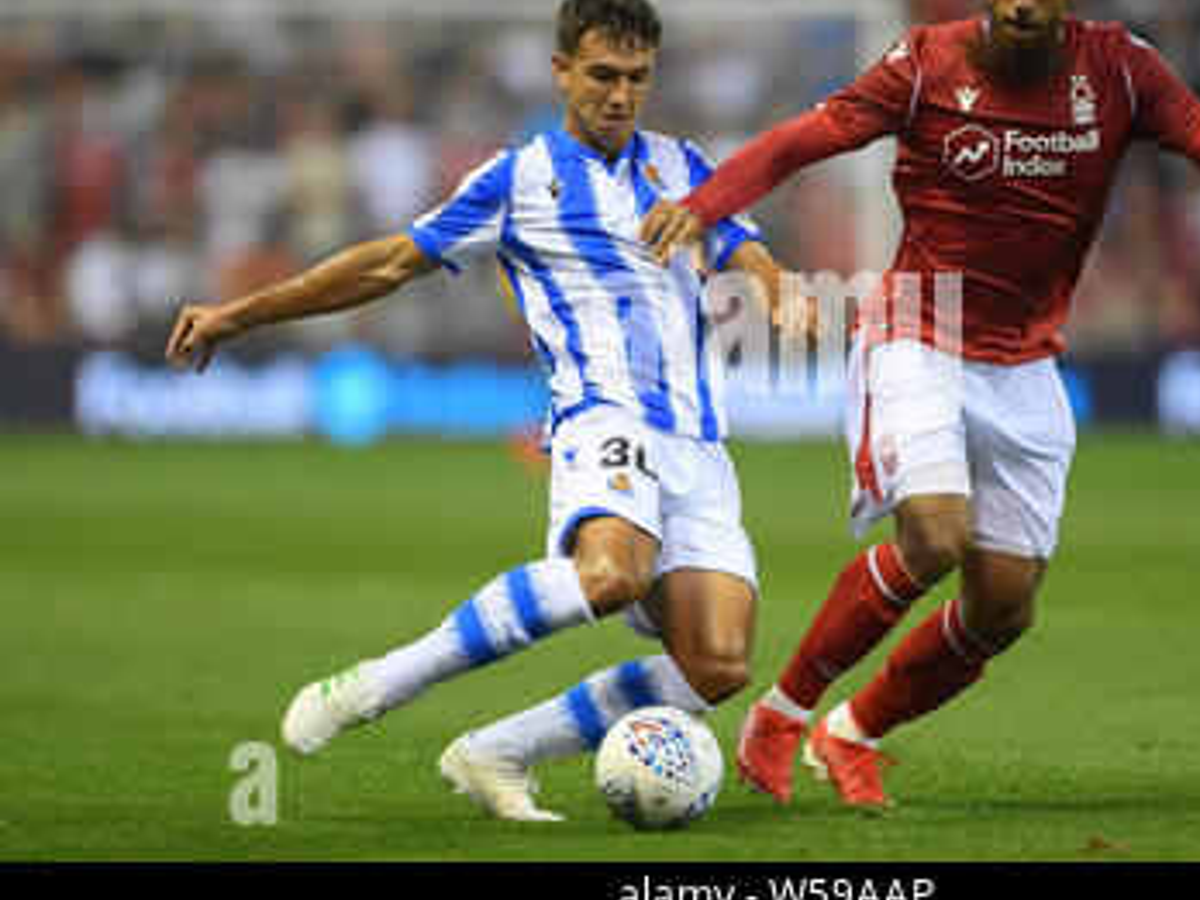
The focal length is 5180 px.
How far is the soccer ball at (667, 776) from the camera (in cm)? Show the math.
Endpoints: (594, 768), (725, 768)
True size ≈ 29.5 cm
Apparent size = 725 - 594 = 131 px
Distance = focal length × true size / apparent size = 5180 × 29.5 / 131 = 1166.5 cm
